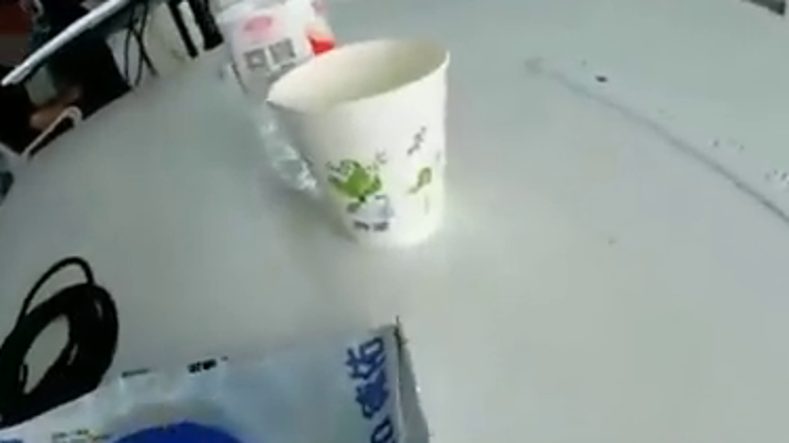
(1) If a robot told to pick up whichever of the long white strip at pixel [741, 185] or the paper cup at pixel [366, 143] is on the left grabbed the wrong one, which did it grab?
Solution: the long white strip
(2) If the image were wrongly displayed as its mirror image, which way would one look from the long white strip at pixel [741, 185] to find the packet at pixel [326, 416], left or right?
Solution: right
